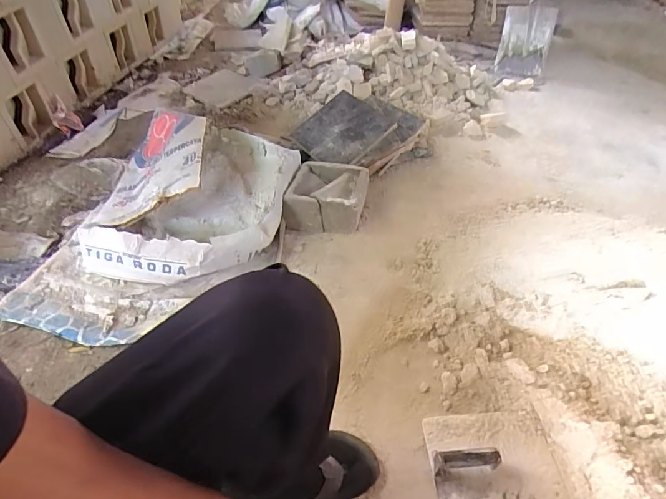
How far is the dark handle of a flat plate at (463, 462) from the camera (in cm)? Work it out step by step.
Edges: (434, 464), (501, 456)
True size ≈ 10.9 cm
Size in pixels = √((501 − 434)² + (464 − 456)²) = 67 px
Focal length ≈ 410 px
Depth = focal length × true size ÷ size in pixels = 410 × 10.9 ÷ 67 = 66.7 cm
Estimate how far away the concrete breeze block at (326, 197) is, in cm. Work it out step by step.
Edges: (284, 197), (366, 197)
True size ≈ 22.9 cm
Size in pixels = 366 − 284 = 82 px
Depth = focal length × true size ÷ size in pixels = 410 × 22.9 ÷ 82 = 114.5 cm
